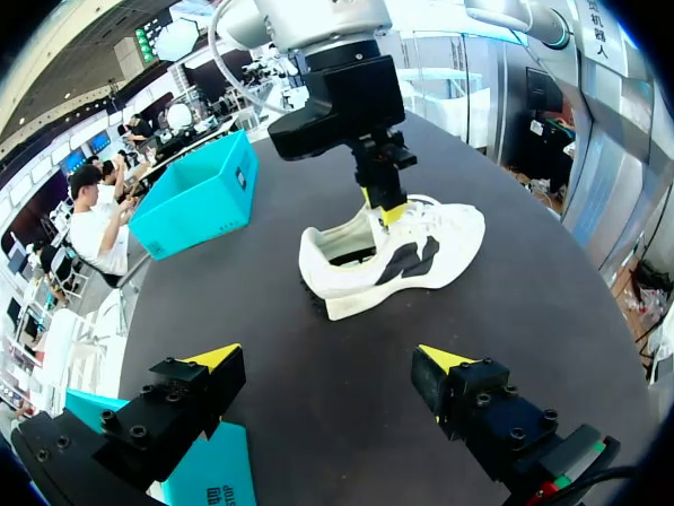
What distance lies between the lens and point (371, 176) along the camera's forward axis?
0.228 meters

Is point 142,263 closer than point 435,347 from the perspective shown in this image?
No

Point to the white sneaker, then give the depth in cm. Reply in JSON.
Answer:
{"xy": [394, 259], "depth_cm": 27.5}

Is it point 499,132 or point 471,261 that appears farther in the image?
point 499,132

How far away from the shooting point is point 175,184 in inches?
26.34

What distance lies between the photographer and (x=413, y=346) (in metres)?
0.270

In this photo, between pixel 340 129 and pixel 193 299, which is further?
pixel 193 299

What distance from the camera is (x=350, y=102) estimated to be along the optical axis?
0.153m

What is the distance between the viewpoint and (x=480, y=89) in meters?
1.744

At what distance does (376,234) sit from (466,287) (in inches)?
6.41

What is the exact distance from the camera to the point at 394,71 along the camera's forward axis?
146 millimetres

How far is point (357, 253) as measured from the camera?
0.334m

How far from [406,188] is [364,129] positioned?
0.343m

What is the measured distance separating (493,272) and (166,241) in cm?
68.2

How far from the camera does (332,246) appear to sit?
31.6 cm

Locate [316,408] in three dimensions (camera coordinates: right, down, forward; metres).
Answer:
(-0.023, 0.183, 0.239)

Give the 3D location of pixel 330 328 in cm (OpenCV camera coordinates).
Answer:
(-0.9, 10.1, 31.1)
